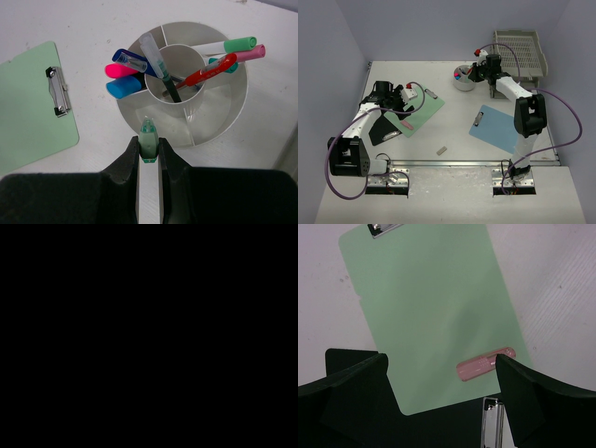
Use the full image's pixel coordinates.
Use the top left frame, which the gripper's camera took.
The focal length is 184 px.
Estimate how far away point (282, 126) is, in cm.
25.8
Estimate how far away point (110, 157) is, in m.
0.303
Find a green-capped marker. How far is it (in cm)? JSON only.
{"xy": [148, 138], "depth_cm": 12.5}
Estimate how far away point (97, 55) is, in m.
0.338
